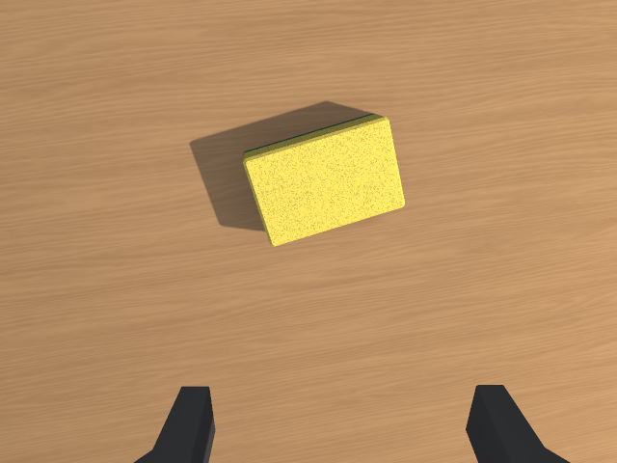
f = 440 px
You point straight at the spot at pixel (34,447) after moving 26 cm to the left and 26 cm down.
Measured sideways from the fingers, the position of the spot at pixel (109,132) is 15 cm to the left.
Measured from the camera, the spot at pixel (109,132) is 32 cm away.
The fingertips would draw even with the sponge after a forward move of 22 cm.
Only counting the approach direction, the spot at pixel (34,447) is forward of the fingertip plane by 19 cm.
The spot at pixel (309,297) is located 27 cm from the end effector's fingertips.
